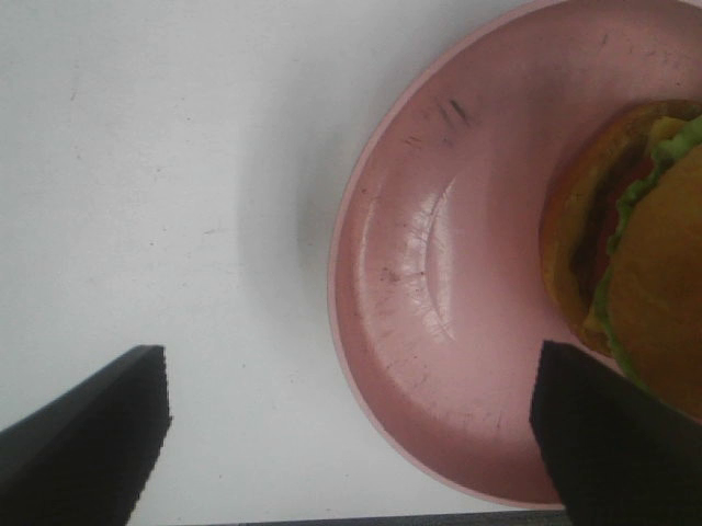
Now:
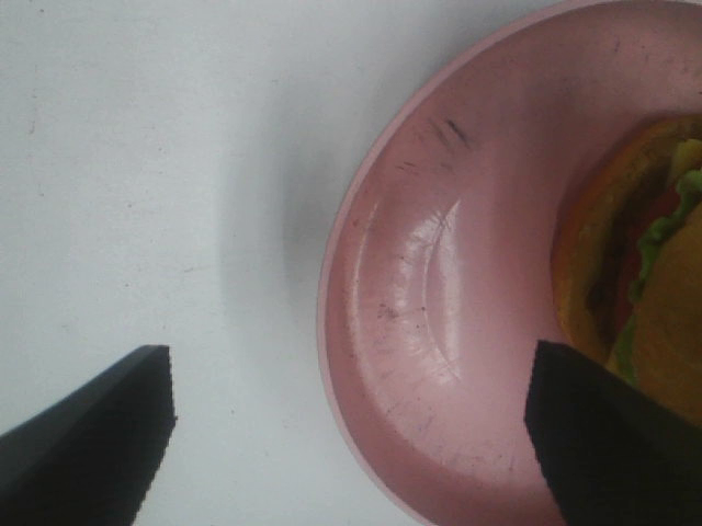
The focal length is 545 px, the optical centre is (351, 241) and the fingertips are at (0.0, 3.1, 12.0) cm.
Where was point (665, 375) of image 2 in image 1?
[636, 315]
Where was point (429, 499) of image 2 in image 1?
[425, 449]
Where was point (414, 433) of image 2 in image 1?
[411, 388]
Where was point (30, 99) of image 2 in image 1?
[73, 68]
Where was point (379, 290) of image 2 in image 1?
[382, 255]
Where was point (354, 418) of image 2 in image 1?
[359, 371]
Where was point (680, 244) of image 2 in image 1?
[652, 201]
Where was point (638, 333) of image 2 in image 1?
[614, 281]
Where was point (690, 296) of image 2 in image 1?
[659, 243]
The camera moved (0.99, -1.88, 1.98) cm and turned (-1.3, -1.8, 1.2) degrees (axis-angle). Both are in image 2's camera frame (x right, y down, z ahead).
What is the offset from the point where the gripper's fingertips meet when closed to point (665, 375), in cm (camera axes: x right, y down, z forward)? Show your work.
Match in image 1: (636, 315)
Lens distortion: small
With the camera's turn undone = (636, 315) rotated by (1.3, 1.8, -1.2) degrees = (659, 297)
Parallax in y = 297 - 375 = -78 px
Pixels from centre = 297 - 241 = 56 px
Depth = (focal length * move down - pixels from centre * move ahead) / parallax = (545 * (-1.88) - 56 * 1.98) / (-78) = (-1024.6 - 110.88) / (-78) = -1135.48 / (-78) = 14.6 cm
Right of the camera ≈ 8.3 cm
Down from the camera ≈ 3.5 cm
Offset = (right, down, depth) - fingertips = (8.3, 3.5, 14.6) - (0.0, 3.1, 12.0) = (8.3, 0.4, 2.6) cm
Between the fingers? no
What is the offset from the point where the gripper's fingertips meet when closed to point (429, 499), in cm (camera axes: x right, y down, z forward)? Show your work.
Match in image 1: (425, 449)
Lens distortion: small
With the camera's turn undone = (425, 449) rotated by (1.3, 1.8, -1.2) degrees = (446, 434)
Parallax in y = 434 - 499 = -65 px
Pixels from centre = 434 - 241 = 193 px
Depth = (focal length * move down - pixels from centre * move ahead) / parallax = (545 * (-1.88) - 193 * 1.98) / (-65) = (-1024.6 - 382.14) / (-65) = -1406.74 / (-65) = 21.6 cm
Right of the camera = (x - centre x) * depth / focal length = (429 - 351) * 21.6 / 545 = 3.1 cm
Down from the camera = (y - centre y) * depth / focal length = (499 - 241) * 21.6 / 545 = 10.2 cm
Offset = (right, down, depth) - fingertips = (3.1, 10.2, 21.6) - (0.0, 3.1, 12.0) = (3.1, 7.1, 9.6) cm
Between the fingers? no
